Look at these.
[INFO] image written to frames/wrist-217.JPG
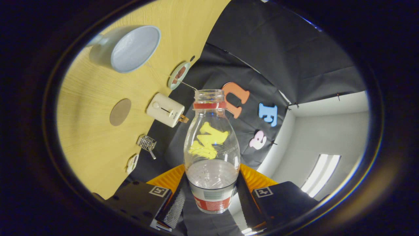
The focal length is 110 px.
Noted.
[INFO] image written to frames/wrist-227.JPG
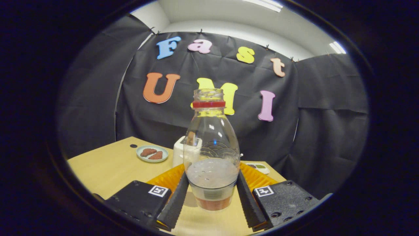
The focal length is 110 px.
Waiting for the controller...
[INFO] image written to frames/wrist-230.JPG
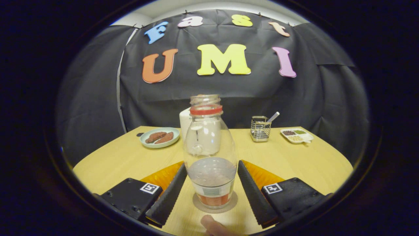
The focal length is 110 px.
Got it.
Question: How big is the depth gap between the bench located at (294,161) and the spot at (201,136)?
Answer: 13.8 centimeters

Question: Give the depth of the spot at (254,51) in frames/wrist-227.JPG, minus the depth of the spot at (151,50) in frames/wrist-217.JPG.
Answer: 74.2 centimeters

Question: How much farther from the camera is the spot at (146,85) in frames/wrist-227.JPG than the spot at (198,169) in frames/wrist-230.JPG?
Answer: 67.7 centimeters

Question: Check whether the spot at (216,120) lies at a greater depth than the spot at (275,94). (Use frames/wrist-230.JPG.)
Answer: no

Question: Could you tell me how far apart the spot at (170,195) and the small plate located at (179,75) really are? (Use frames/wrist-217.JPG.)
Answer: 69.9 centimeters

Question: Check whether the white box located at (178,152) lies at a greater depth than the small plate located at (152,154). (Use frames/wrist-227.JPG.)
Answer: no

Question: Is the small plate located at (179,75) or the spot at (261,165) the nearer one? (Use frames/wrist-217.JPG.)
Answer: the small plate located at (179,75)

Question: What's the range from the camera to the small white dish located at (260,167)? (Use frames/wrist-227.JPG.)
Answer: 60.4 centimeters

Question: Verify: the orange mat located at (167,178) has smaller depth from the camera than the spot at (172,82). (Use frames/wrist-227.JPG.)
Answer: yes

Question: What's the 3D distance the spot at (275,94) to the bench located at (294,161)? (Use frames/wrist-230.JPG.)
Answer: 52.1 centimeters

